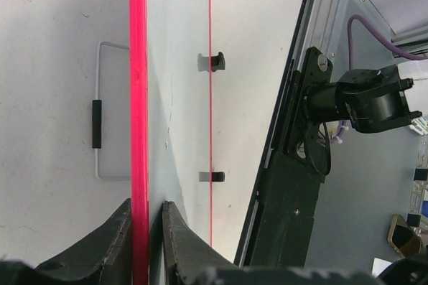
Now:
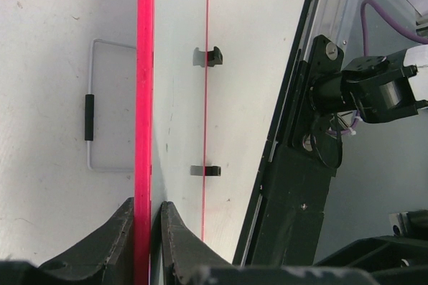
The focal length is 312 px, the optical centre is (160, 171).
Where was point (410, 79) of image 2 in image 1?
[405, 91]
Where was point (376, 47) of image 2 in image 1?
[359, 60]
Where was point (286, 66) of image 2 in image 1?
[283, 75]
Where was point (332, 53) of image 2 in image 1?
[323, 64]
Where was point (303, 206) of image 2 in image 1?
[296, 212]
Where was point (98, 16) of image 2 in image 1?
[107, 15]
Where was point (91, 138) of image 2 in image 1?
[99, 145]
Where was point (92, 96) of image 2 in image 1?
[99, 101]
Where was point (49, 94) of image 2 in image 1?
[57, 94]
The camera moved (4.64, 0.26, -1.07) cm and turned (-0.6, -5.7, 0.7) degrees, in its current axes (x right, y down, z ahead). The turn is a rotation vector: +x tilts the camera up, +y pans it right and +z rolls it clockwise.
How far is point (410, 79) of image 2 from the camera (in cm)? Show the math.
Same point in image 1: (405, 91)
Lens distortion: small
Without the rotation = (405, 91) rotated by (0.6, 5.7, -0.7) degrees = (459, 77)
Shift in x = 459 - 410 = 49 px
Pixels from centre = 459 - 160 = 299 px
Depth = (focal length * move right - pixels from centre * move ahead) / shift = (312 * 4.64 - 299 * (-1.07)) / 49 = (1447.68 - (-319.93)) / 49 = 1767.61 / 49 = 36.1 cm
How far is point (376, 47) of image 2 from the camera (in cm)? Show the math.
Same point in image 1: (359, 60)
Lens distortion: small
Without the rotation = (359, 60) rotated by (0.6, 5.7, -0.7) degrees = (405, 45)
Shift in x = 405 - 376 = 29 px
Pixels from centre = 405 - 160 = 245 px
Depth = (focal length * move right - pixels from centre * move ahead) / shift = (312 * 4.64 - 245 * (-1.07)) / 29 = (1447.68 - (-262.15)) / 29 = 1709.83 / 29 = 59.0 cm
